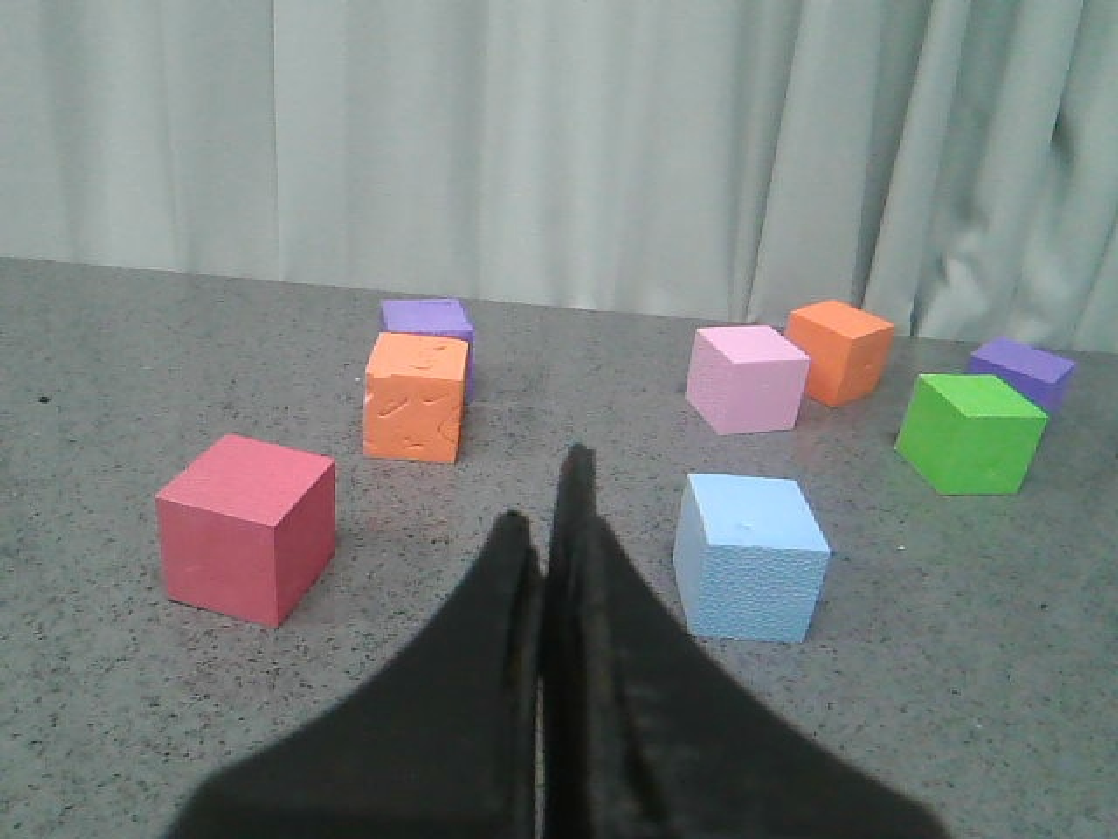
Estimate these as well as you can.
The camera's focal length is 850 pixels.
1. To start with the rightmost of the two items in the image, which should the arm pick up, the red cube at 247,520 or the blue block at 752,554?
The blue block.
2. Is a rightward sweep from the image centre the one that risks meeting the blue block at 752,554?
Yes.
